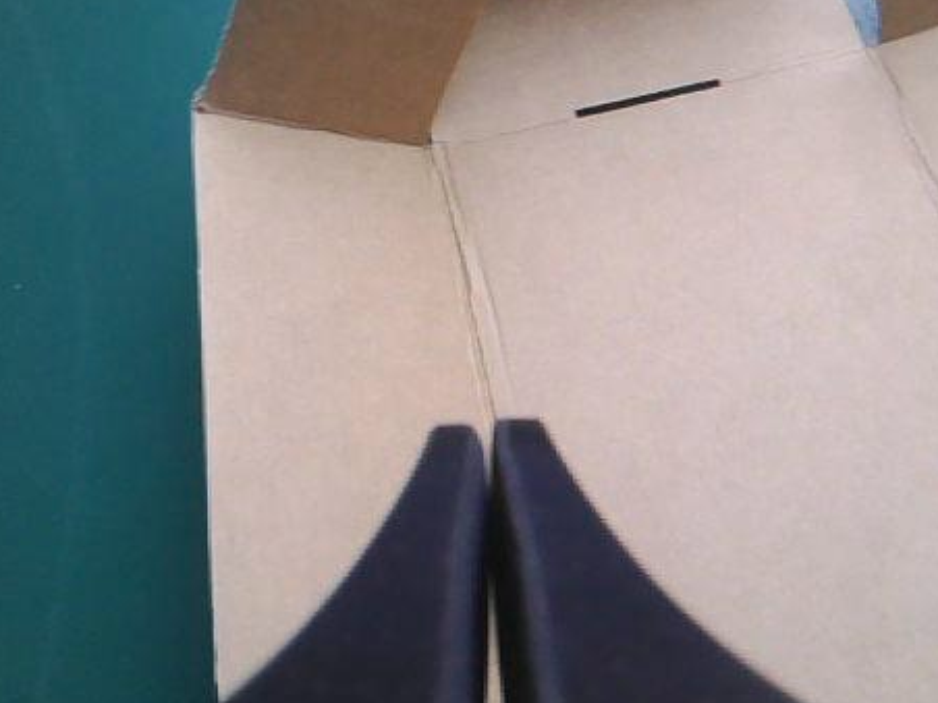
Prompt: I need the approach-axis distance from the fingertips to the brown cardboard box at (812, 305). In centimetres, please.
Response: about 23.0 centimetres

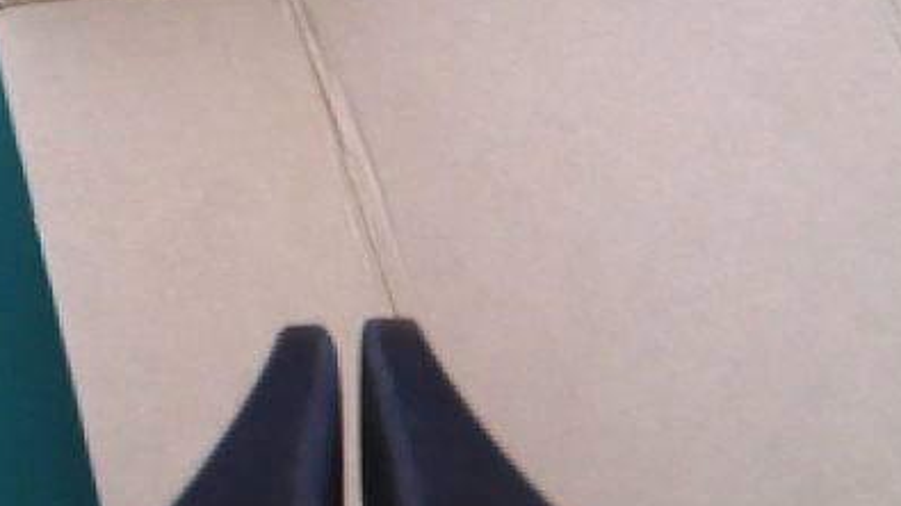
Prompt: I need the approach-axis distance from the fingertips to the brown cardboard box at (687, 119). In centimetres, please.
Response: about 22.7 centimetres

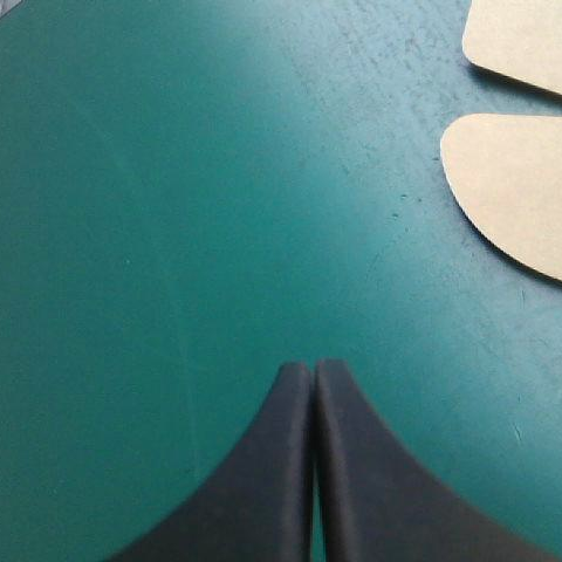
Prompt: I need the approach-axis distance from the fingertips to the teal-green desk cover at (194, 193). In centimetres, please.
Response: about 31.9 centimetres

